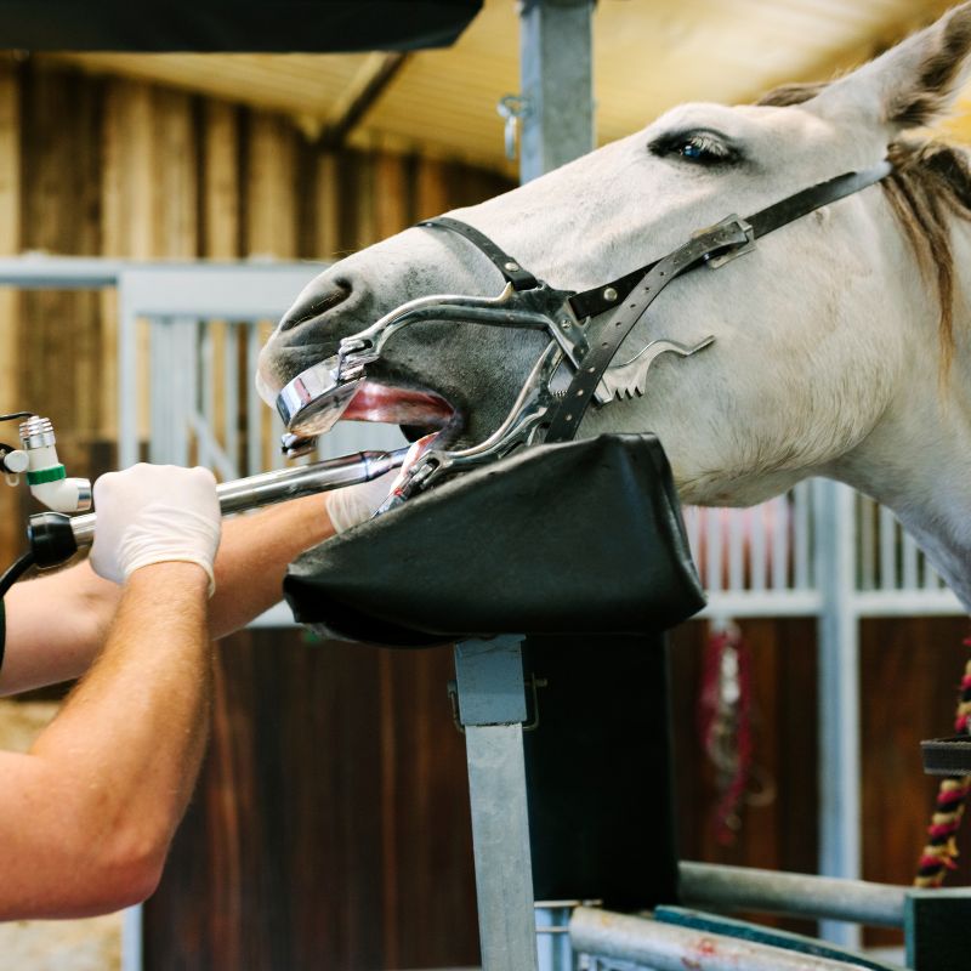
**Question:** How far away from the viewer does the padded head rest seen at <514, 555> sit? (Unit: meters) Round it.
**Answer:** I'd estimate 1.28 meters.

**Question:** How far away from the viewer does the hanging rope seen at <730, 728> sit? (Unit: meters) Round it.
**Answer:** I'd estimate 2.80 meters.

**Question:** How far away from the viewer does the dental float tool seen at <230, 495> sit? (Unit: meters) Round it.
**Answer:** I'd estimate 1.43 meters.

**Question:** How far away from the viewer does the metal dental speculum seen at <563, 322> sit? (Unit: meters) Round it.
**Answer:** I'd estimate 1.43 meters.

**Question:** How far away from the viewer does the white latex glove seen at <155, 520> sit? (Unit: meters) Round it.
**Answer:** I'd estimate 1.46 meters.

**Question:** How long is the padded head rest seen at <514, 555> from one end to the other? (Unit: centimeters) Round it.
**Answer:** Around 29 centimeters long.

